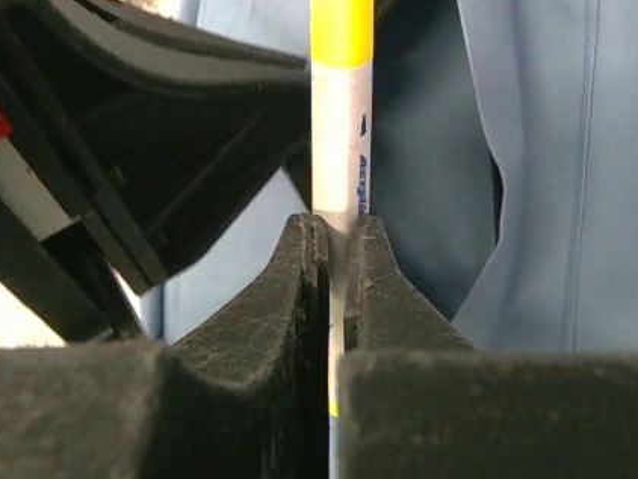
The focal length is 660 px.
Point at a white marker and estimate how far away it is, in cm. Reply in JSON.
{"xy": [343, 97], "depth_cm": 13.0}
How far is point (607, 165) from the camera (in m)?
0.215
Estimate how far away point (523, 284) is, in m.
0.215
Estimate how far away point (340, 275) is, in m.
0.104
